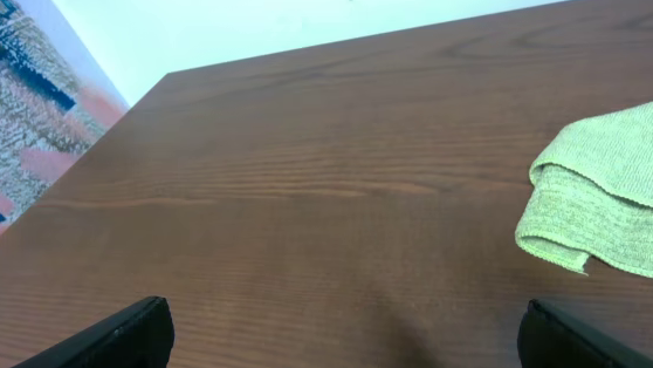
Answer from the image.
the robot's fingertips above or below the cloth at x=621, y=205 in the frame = below
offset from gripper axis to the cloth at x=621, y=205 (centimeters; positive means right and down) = [19.0, 5.3]
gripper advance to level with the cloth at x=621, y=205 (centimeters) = 15.3
